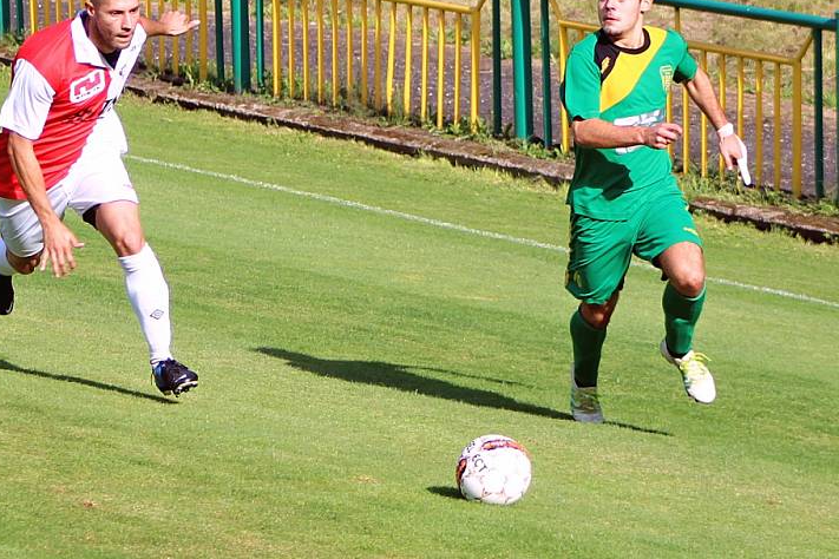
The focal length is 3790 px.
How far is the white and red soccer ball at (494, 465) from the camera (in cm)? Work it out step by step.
Endpoints: (455, 469), (532, 469)
Physical span ≈ 27.7 cm
Span in pixels = 532 - 455 = 77 px
Depth = focal length * physical span / span in pixels = 3790 * 27.7 / 77 = 1363.4 cm
